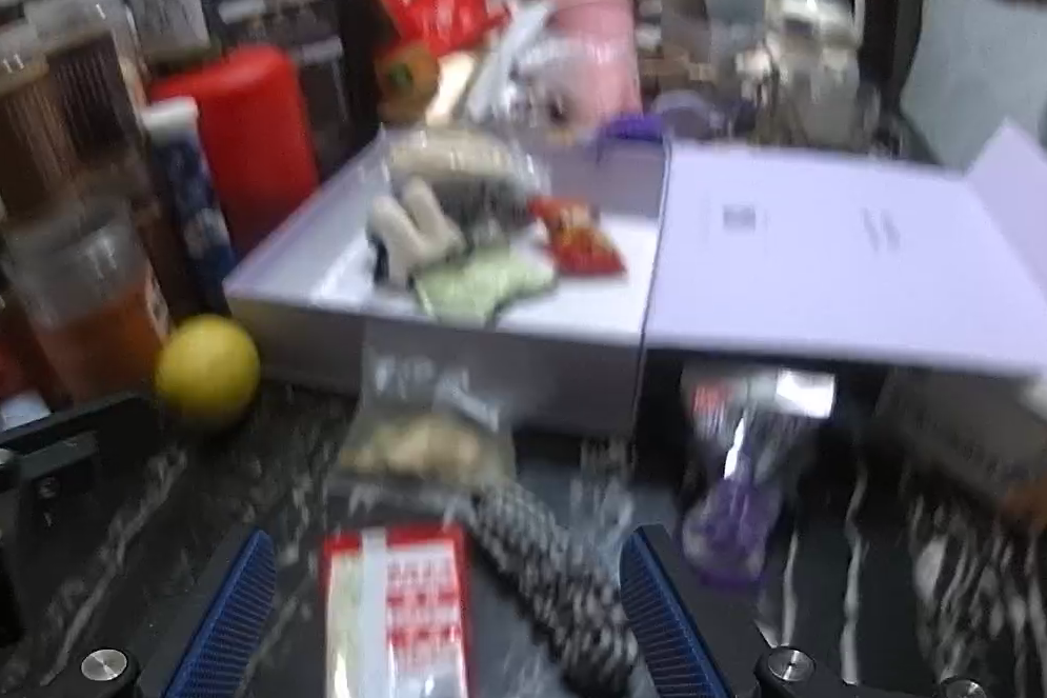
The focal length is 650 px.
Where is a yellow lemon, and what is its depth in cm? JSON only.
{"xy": [206, 372], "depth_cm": 30.8}
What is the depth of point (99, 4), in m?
0.282
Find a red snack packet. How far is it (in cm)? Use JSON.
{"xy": [409, 696], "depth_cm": 20.6}
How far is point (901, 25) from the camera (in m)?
2.632
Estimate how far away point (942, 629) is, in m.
0.193
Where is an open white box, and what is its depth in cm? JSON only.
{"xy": [462, 338], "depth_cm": 29.6}
